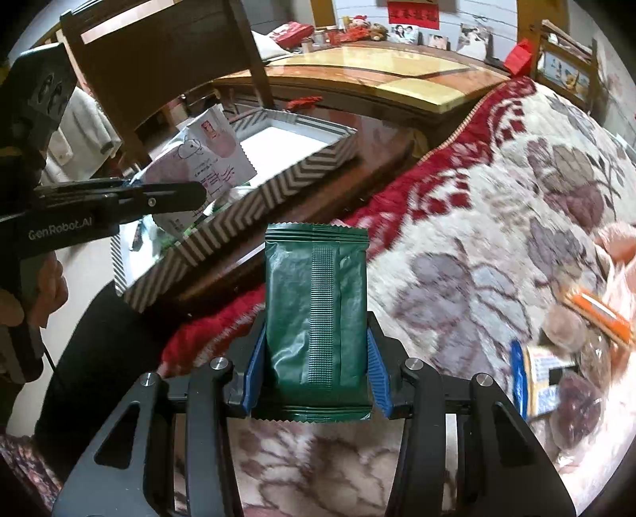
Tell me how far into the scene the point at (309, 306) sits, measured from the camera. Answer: 107 millimeters.
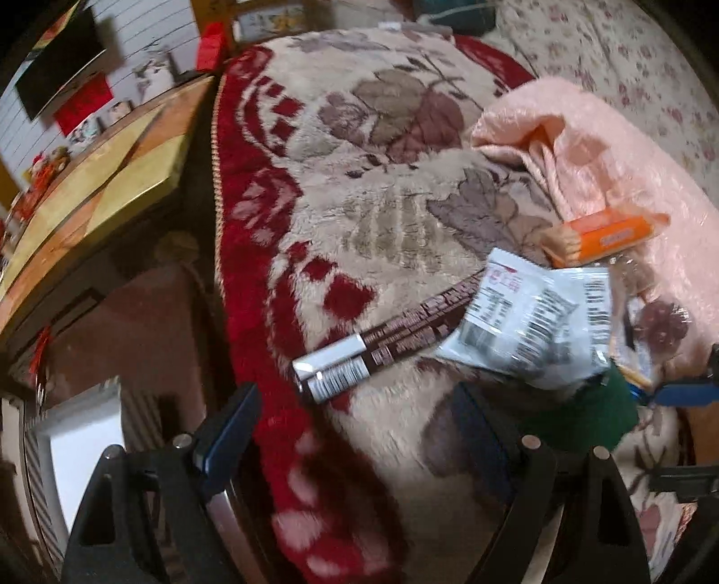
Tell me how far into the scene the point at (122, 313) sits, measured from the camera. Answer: 175 millimeters.
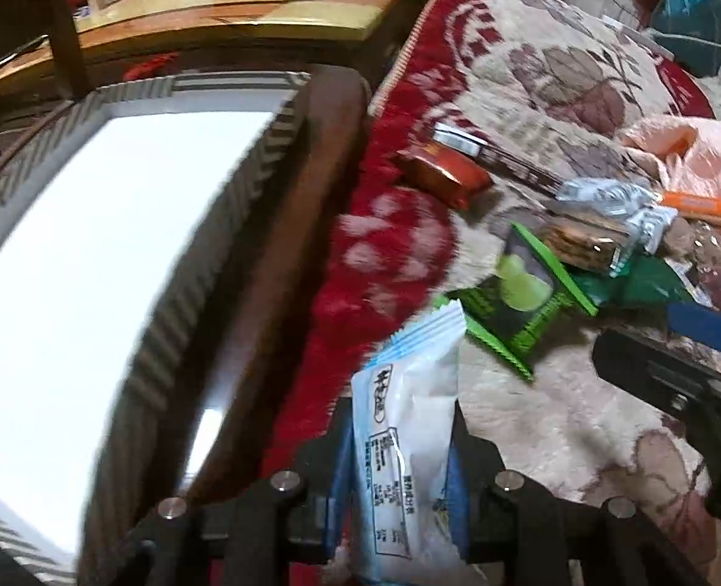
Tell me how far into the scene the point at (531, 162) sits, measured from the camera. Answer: 281 millimeters.
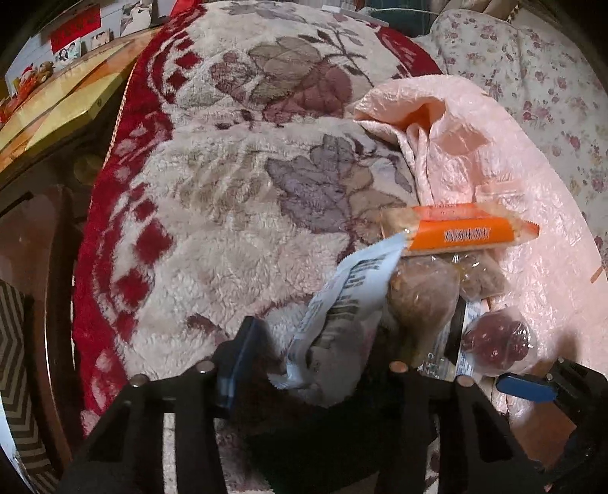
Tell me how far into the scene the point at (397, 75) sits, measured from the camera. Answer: 228 millimeters.
